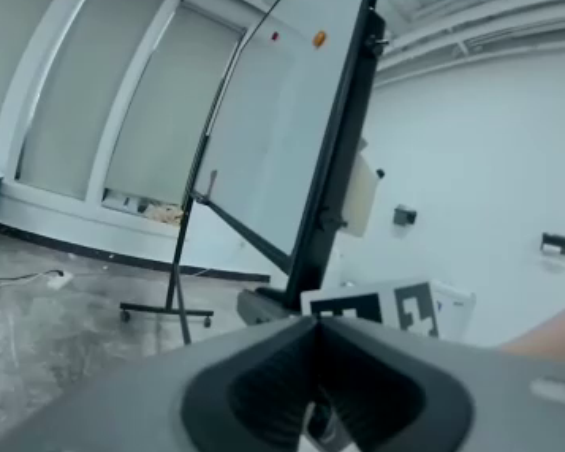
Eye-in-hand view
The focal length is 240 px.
Give me the depth of the spot at 458,101. A rough figure will do. Spell it out.
One hundred forty-three centimetres.
What distance is the spot at 469,315 from the camera at? A rough figure will do. Spell it out.
Ninety-nine centimetres.
Depth estimate for the spot at 109,315, please. A rough figure will do. Spell it out.
One hundred sixteen centimetres.
closer to camera: the spot at 500,27 or the spot at 415,98?
The spot at 500,27.
Estimate the true distance between the spot at 130,282 and the spot at 415,98. A rough figure will do. Spell it out.
Two hundred seventy-nine centimetres.
What's the distance from my viewpoint to the spot at 130,282? A rough figure will do. Spell it out.
One hundred sixty centimetres.
What's the camera's distance to the spot at 214,98? A rough figure will do. Spell it out.
One hundred ninety-eight centimetres.
